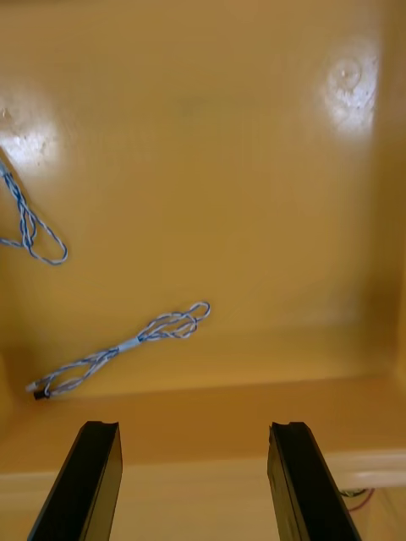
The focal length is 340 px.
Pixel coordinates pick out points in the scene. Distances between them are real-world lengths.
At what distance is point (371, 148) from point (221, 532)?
351 millimetres

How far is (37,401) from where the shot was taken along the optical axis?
0.865 ft

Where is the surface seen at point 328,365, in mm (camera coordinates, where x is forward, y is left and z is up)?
(256, -102, -74)

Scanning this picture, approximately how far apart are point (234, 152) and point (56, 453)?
22.9 cm

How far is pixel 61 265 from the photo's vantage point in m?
0.232

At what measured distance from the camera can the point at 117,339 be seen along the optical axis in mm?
249

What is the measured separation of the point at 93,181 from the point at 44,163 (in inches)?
1.29

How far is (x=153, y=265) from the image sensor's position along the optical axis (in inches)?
9.12

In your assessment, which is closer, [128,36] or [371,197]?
[128,36]

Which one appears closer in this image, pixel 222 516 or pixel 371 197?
pixel 371 197

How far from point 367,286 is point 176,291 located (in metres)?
0.136

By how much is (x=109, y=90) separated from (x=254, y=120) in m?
0.090

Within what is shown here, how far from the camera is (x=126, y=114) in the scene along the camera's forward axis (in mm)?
204

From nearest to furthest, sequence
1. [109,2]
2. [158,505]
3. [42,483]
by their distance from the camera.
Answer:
[109,2]
[42,483]
[158,505]

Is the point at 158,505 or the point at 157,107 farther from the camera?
the point at 158,505

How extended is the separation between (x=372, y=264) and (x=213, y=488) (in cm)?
18.3

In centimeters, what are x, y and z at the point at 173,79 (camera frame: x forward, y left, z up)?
(19.8, 1.3, 11.4)

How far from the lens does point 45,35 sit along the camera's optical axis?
192mm

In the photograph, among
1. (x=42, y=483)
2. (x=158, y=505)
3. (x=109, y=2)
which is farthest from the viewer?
(x=158, y=505)

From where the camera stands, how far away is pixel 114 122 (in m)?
0.205

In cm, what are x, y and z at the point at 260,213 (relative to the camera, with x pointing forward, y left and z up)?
(22.1, -4.3, 3.8)

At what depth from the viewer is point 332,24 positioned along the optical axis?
0.621ft

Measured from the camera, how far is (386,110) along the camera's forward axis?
203mm
